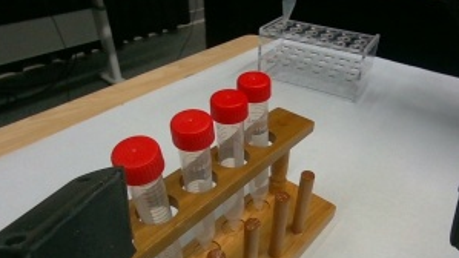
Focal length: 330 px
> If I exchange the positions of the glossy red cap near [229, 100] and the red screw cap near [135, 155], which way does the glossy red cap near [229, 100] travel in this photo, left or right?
left
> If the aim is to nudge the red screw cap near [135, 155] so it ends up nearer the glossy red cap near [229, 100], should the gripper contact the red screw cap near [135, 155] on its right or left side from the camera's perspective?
left
